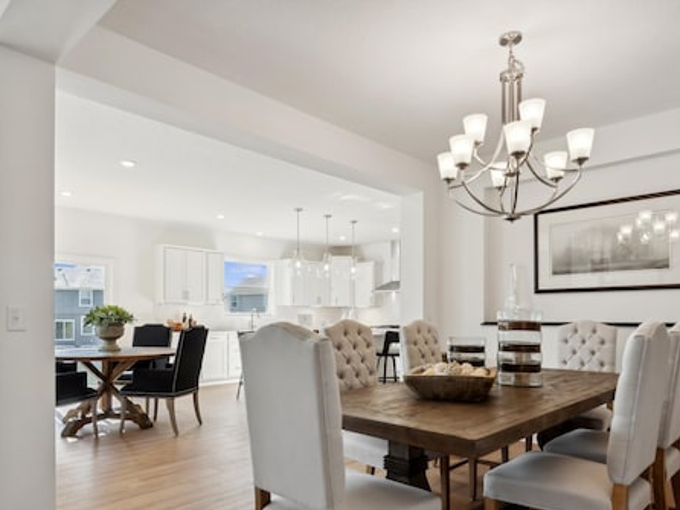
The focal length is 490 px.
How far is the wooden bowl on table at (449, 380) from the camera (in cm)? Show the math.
Opposite edges: (403, 380), (493, 384)
Physical size: about 36.7 cm
Apparent size = sqrt((493 - 403)^2 + (384 - 380)^2) = 90 px
Depth = focal length * physical size / apparent size = 490 * 36.7 / 90 = 199.8 cm
